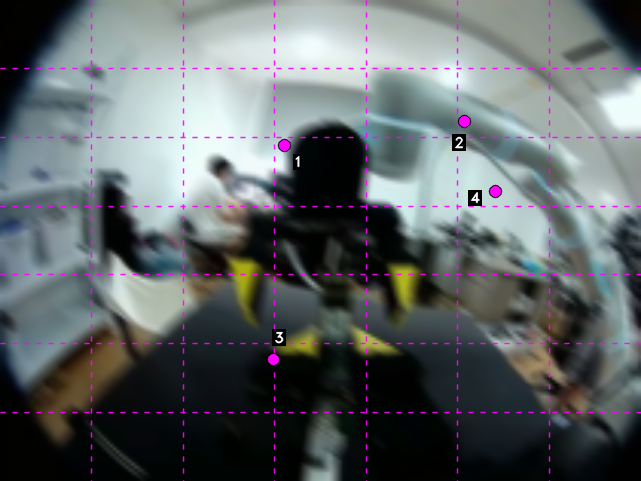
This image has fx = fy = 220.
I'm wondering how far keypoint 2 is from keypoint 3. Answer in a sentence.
Taking depth into account, keypoint 3 and keypoint 2 are 1.2 feet apart.
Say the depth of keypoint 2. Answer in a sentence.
The camera sees keypoint 2 at a depth of 0.8 feet.
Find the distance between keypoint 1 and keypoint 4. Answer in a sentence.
Keypoint 1 and keypoint 4 sit about 9.9 feet from each other.
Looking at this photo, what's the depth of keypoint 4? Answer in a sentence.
Seen from the camera, keypoint 4 lies at a depth of 7.7 feet.
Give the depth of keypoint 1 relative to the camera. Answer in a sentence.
Looking through the camera, keypoint 1 is about 9.2 feet away.
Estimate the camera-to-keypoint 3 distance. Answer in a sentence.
The range from the camera to keypoint 3 is 0.3 feet.
